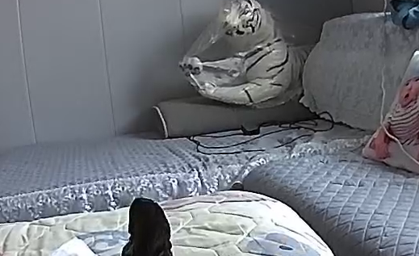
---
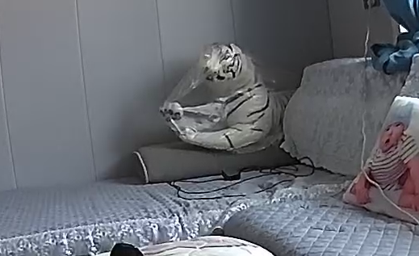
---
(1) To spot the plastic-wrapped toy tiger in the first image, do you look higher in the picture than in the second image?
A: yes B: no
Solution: A: yes
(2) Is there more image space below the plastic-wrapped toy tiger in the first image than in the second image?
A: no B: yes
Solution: B: yes
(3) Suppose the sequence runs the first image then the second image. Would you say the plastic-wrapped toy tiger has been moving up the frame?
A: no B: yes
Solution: A: no
